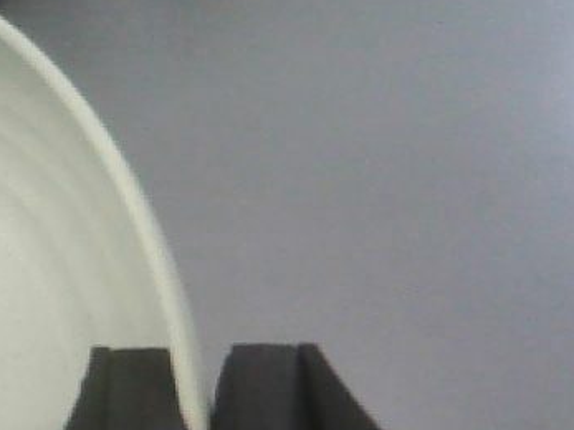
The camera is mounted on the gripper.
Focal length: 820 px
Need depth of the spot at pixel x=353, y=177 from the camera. 1.65 meters
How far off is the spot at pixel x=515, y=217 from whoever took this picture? 1.51 meters
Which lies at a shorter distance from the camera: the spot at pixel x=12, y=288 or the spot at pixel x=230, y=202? The spot at pixel x=12, y=288
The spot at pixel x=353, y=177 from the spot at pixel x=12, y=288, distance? 1.50 meters
